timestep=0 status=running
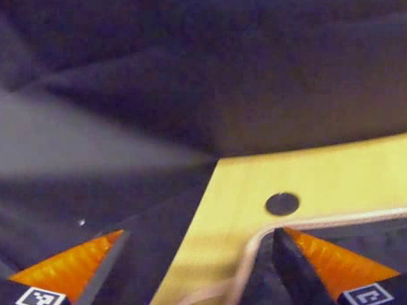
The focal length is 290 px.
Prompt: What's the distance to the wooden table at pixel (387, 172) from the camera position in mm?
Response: 377 mm.

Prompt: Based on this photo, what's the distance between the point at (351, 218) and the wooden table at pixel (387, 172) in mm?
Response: 156 mm.

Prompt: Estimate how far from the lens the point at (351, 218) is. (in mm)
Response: 286 mm.

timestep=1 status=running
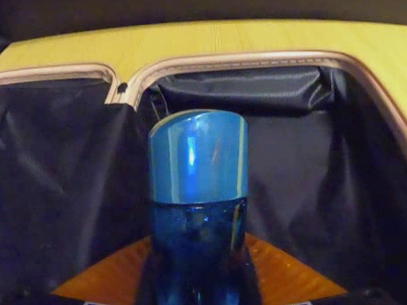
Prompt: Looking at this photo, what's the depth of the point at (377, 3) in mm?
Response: 368 mm.

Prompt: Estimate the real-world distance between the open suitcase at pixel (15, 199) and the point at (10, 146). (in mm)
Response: 69 mm.

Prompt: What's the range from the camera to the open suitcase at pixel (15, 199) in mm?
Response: 192 mm.

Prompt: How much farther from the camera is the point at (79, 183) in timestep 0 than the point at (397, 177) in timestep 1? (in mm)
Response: 286 mm.

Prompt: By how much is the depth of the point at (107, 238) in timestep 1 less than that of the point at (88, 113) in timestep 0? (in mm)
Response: 255 mm.

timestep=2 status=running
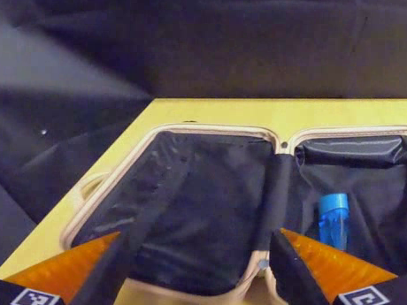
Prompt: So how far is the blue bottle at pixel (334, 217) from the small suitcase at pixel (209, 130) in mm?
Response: 264 mm.

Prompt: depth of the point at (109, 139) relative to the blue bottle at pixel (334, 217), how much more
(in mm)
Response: 408 mm.

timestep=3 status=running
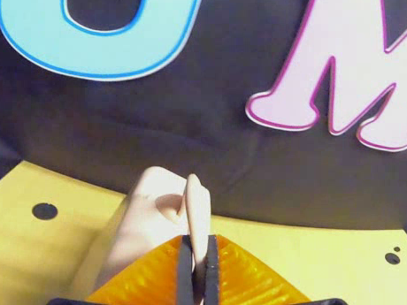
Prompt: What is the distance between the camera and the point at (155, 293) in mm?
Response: 93 mm.

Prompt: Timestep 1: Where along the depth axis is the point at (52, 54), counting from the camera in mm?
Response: 412 mm.

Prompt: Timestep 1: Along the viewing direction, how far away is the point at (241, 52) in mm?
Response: 258 mm.

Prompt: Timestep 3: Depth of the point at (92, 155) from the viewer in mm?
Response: 538 mm.

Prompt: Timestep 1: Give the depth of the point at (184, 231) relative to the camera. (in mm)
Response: 117 mm.

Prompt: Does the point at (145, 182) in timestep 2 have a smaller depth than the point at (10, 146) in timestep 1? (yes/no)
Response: No.

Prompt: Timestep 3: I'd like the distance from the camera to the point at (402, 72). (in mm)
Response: 371 mm.

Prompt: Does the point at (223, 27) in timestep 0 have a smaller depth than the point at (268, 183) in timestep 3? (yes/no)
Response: Yes.

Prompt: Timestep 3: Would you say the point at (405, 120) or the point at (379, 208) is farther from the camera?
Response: The point at (379, 208).

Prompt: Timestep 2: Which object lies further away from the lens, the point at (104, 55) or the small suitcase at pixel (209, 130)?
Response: The point at (104, 55).

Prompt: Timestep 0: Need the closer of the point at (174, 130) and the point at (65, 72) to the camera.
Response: The point at (65, 72).

